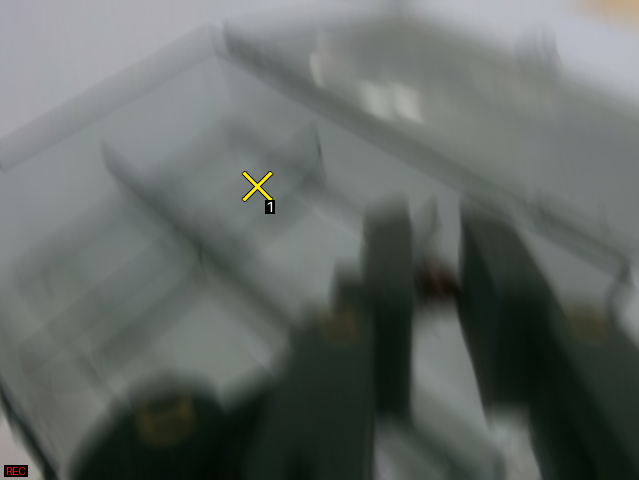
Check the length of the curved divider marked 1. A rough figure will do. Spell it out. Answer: two inches
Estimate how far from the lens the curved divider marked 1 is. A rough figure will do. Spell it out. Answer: seven inches
